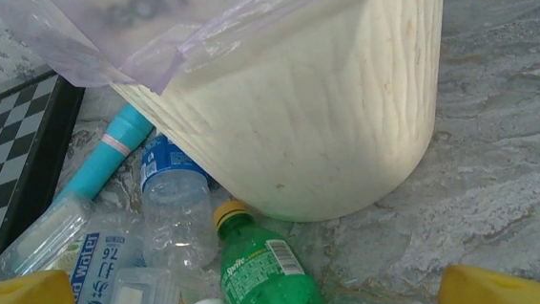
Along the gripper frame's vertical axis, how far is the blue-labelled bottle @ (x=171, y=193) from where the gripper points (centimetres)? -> down by 10.1
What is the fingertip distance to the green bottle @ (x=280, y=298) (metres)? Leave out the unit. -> 0.151
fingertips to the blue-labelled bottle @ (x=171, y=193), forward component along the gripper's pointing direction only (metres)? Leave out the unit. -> 0.203
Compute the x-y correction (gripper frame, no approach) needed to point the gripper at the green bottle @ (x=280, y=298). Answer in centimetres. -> right by 1.7; down by 11.3
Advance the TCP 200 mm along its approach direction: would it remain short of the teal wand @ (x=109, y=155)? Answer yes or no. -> yes
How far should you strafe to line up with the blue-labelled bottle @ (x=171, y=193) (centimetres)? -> left by 7.0
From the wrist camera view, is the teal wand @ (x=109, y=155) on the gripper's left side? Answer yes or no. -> yes
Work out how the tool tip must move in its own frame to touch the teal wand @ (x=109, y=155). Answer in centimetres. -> left by 16.7; down by 12.2; forward by 31.6
